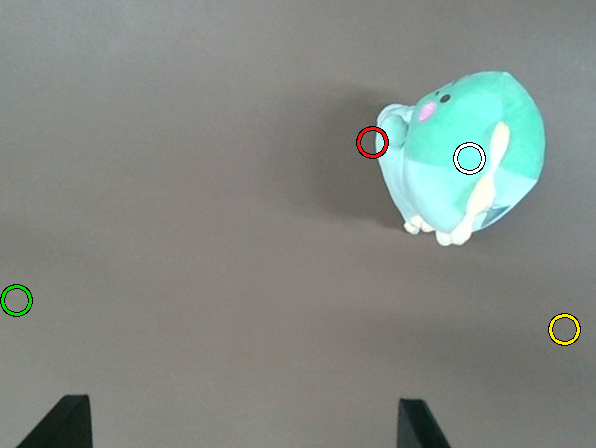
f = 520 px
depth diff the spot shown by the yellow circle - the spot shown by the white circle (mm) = 212
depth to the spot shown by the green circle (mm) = 599
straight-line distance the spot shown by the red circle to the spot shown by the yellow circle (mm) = 304
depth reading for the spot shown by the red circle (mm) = 550
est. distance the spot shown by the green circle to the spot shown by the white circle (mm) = 522
